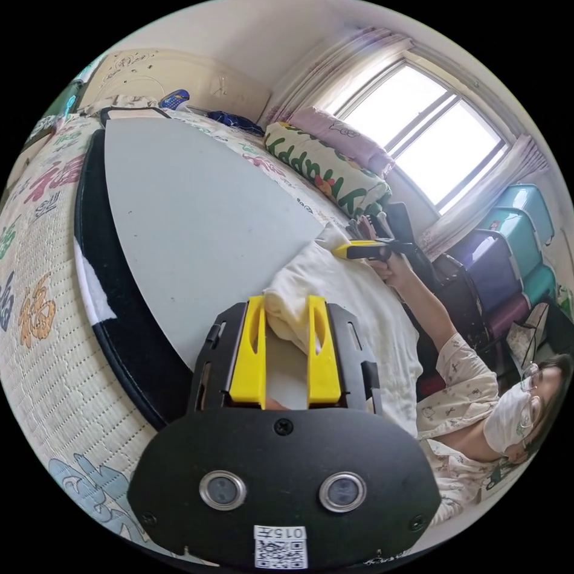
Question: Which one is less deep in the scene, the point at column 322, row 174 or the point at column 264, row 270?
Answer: Between the point at column 322, row 174 and the point at column 264, row 270, the one more in the foreground is the point at column 264, row 270.

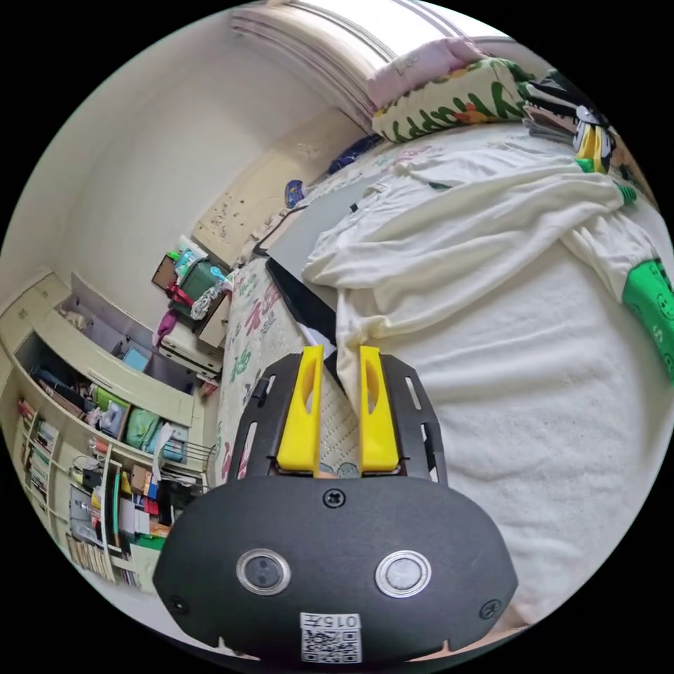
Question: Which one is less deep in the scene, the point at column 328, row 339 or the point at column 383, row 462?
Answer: Between the point at column 328, row 339 and the point at column 383, row 462, the one more in the foreground is the point at column 383, row 462.

